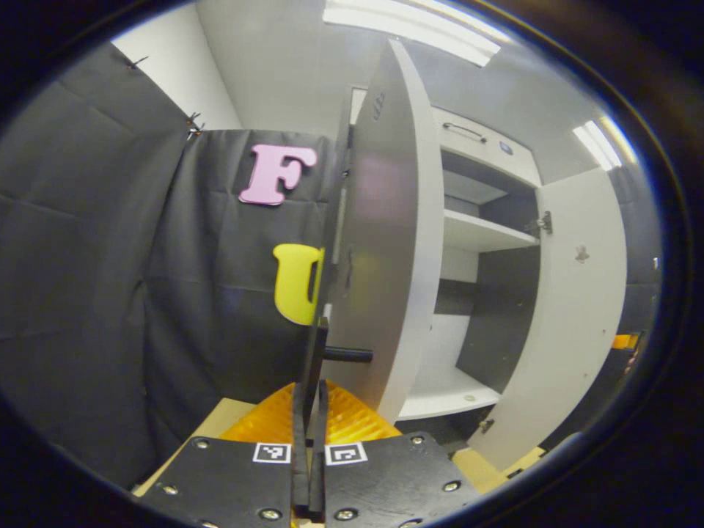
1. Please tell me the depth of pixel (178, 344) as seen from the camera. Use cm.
About 67 centimeters.
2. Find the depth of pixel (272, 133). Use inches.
About 34 inches.
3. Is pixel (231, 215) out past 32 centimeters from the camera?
Yes.
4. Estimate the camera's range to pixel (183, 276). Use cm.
About 71 centimeters.
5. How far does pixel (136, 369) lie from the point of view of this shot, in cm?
About 50 centimeters.
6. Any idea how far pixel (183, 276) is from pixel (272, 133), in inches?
About 32 inches.
